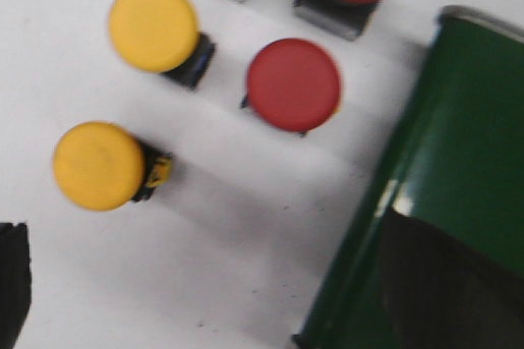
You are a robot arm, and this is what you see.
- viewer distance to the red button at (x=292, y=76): 19.8 cm
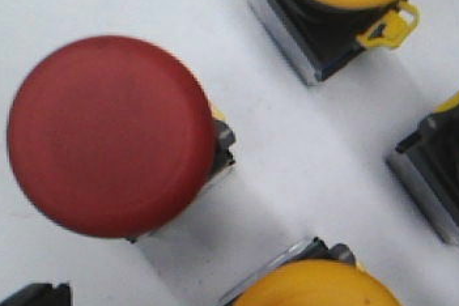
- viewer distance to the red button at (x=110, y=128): 11.9 cm
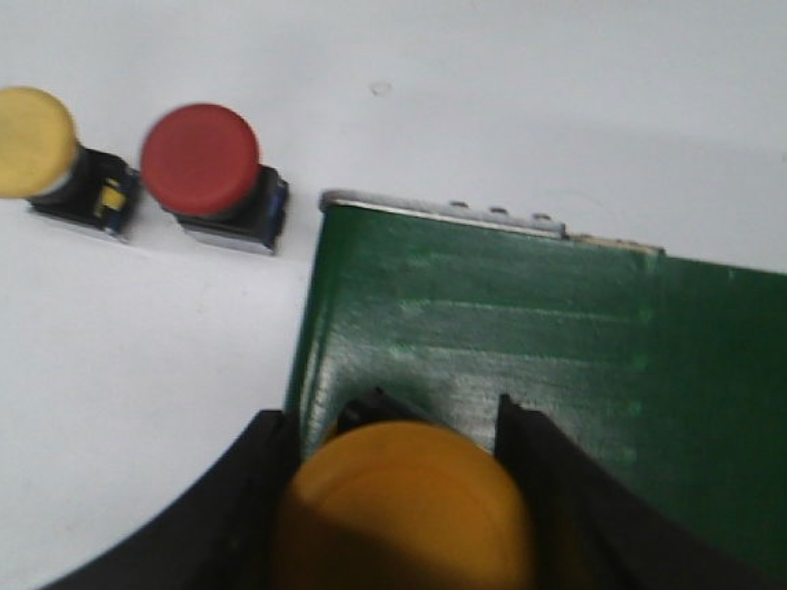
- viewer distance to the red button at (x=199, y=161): 21.5 cm
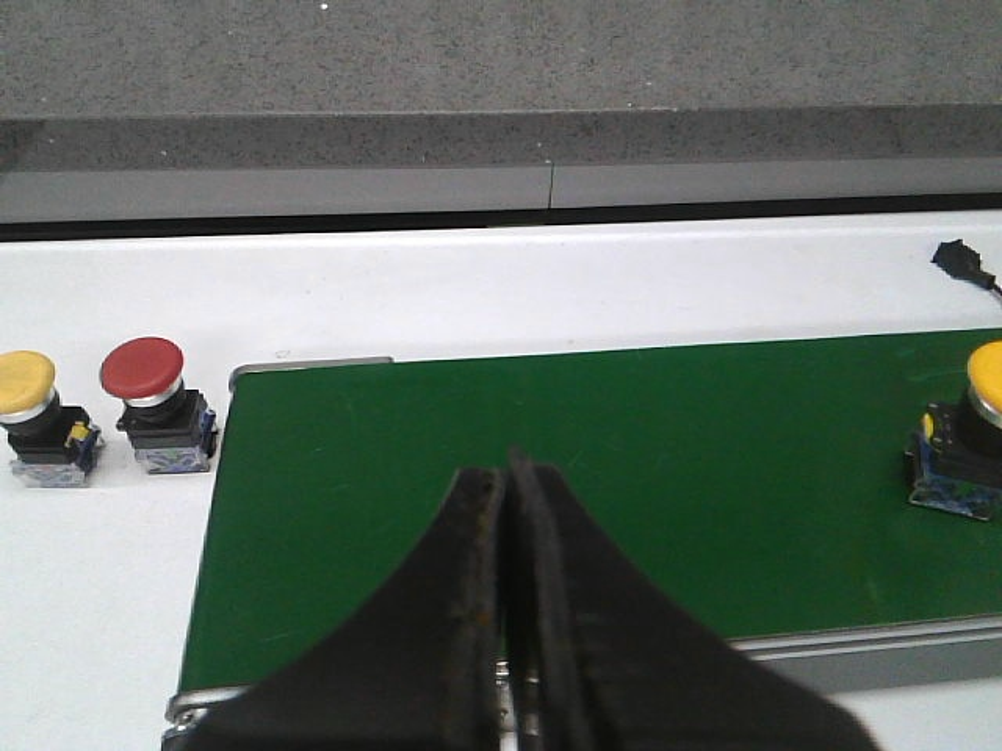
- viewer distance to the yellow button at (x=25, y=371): 36.5 cm
